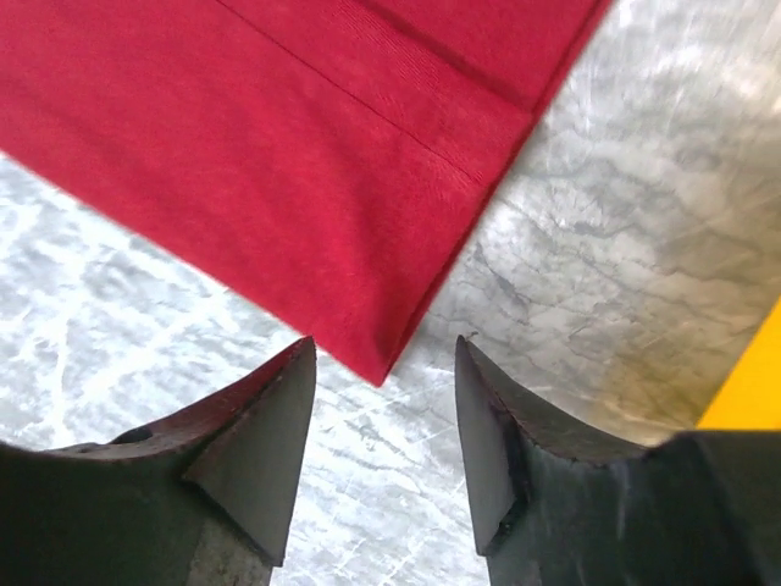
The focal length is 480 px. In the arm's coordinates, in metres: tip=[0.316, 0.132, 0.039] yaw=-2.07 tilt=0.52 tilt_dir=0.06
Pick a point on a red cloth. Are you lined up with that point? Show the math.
Red cloth: pixel (315, 149)
Where the gripper would land: (404, 317)
Offset right in the image ~ -0.032 m
Offset up in the image ~ 0.054 m
Image right, in the arm's axes = (cos(yaw), sin(yaw)) = (cos(-2.07), sin(-2.07)) = (-0.479, -0.878)
Image up, in the arm's axes = (-sin(yaw), cos(yaw)) = (0.878, -0.479)
Move = offset right * image right + offset up * image up = -0.032 * (-0.479, -0.878) + 0.054 * (0.878, -0.479) = (0.063, 0.002) m
Goal = tip + move = (0.316, 0.132) + (0.063, 0.002) = (0.379, 0.134) m
Length of the move = sqrt(0.063**2 + 0.002**2) = 0.063 m
Lined up (within 0.02 m)? 0.063 >= 0.02, so no
